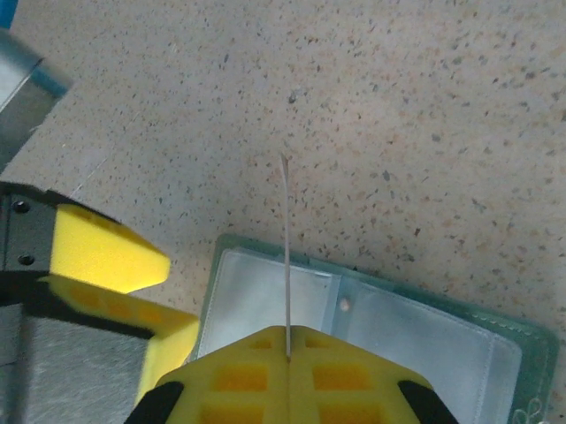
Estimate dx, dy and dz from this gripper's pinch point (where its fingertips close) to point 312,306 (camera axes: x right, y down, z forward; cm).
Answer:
(1.2, 0.9, 7.3)

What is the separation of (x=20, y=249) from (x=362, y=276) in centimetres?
15.6

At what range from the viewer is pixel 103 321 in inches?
4.10

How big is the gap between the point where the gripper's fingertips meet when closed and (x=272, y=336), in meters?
0.01

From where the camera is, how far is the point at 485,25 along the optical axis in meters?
0.15

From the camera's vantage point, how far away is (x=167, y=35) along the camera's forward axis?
0.26m

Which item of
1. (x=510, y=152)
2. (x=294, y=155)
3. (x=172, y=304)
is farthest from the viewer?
(x=172, y=304)

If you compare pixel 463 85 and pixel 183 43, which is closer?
pixel 463 85

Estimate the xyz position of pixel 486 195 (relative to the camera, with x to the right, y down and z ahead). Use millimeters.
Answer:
(82, -8, 138)

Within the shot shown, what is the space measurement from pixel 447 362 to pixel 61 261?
0.585 feet

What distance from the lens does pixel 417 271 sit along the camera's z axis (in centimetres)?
14.8

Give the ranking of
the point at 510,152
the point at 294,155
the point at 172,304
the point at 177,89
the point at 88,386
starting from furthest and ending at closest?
the point at 177,89
the point at 172,304
the point at 294,155
the point at 510,152
the point at 88,386

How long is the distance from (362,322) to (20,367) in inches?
4.93

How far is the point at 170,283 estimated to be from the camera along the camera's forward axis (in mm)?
226

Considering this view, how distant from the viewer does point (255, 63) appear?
0.21 metres

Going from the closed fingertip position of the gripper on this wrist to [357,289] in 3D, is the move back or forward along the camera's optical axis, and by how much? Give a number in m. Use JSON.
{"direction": "forward", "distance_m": 0.068}

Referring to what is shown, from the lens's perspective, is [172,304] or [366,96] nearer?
[366,96]

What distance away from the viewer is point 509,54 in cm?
14.0

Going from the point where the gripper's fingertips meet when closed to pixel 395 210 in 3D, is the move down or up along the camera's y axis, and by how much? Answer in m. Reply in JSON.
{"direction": "up", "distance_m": 0.037}

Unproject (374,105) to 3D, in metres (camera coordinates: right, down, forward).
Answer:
(0.044, -0.054, 0.168)

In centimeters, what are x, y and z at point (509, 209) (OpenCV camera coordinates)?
(8.8, -0.2, 13.4)

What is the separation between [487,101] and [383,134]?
0.04 metres

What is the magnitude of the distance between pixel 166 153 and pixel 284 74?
0.333 ft

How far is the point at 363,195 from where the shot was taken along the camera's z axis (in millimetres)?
165

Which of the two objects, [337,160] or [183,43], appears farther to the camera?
[183,43]

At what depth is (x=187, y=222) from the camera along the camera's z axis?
22.4 cm

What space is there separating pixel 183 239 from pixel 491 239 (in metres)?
0.17
